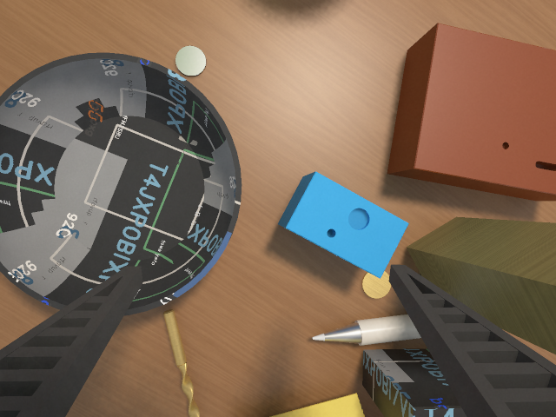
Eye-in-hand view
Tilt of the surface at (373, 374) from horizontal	90°
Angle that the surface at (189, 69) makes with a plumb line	90°
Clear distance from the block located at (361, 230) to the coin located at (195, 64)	9.0 centimeters
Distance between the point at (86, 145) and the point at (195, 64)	8.2 centimeters
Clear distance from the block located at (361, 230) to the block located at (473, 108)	2.9 centimeters
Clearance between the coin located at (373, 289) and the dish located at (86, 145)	9.7 centimeters
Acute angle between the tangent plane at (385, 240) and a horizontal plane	0°
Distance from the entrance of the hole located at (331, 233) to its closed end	0.7 centimeters
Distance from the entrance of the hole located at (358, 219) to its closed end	0.3 centimeters
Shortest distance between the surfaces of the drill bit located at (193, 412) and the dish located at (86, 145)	2.3 centimeters
